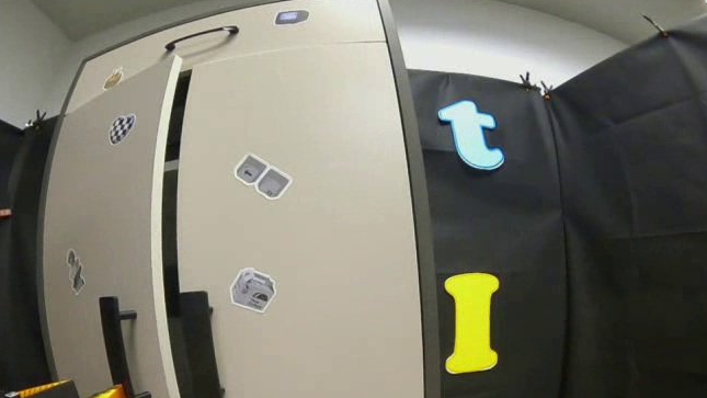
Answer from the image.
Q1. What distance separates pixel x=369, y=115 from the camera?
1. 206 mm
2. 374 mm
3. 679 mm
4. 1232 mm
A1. 2.

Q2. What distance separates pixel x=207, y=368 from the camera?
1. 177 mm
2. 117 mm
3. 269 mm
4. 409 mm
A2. 3.

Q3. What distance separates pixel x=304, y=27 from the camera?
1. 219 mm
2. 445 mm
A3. 2.

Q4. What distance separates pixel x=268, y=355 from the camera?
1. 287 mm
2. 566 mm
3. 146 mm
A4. 1.

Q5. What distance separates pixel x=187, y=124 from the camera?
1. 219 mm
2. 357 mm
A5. 2.

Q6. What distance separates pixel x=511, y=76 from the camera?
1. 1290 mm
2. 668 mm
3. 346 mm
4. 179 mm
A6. 1.

